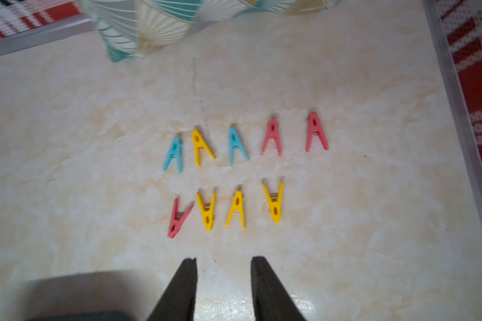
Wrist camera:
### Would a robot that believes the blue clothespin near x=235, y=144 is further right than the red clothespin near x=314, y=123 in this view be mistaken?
yes

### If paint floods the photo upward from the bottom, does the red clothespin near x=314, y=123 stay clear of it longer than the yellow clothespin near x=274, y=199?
yes

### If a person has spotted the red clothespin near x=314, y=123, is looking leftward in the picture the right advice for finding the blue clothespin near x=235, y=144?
yes

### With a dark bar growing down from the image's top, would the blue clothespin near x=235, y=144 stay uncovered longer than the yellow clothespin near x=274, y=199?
no

